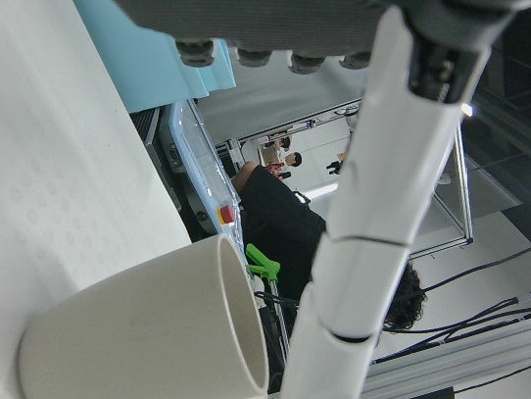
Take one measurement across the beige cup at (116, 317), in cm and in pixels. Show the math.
True size: about 11.5 cm
Endpoints: (39, 317), (258, 317)
Size in pixels = 258 - 39 = 219 px
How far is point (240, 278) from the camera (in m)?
0.260
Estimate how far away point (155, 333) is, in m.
0.191
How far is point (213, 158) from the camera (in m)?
0.866
